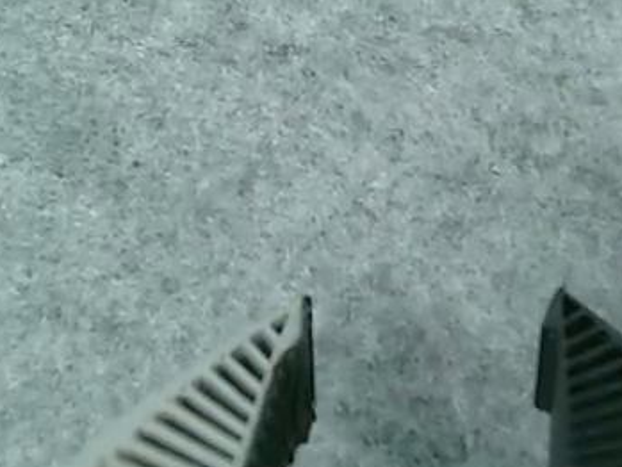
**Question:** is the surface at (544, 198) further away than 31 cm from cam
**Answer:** no

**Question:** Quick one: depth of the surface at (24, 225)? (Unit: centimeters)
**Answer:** 17.6 cm

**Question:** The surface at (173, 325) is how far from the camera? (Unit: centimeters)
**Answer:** 17.2 cm

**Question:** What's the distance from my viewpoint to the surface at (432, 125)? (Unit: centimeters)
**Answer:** 19.0 cm

